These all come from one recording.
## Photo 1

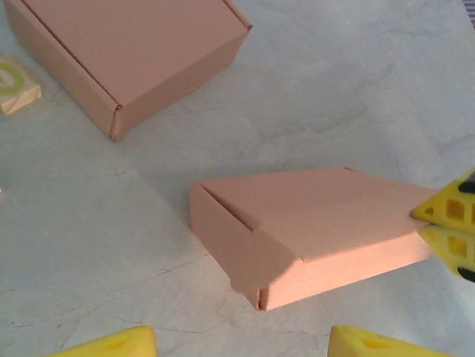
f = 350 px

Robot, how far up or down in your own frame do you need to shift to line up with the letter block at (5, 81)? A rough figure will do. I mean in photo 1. Up: 5 centimeters.
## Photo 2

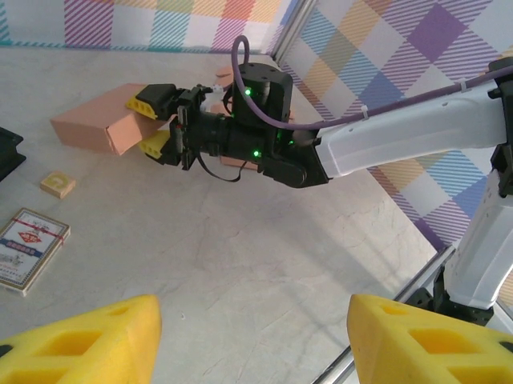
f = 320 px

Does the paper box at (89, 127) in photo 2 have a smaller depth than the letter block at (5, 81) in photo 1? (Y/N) N.
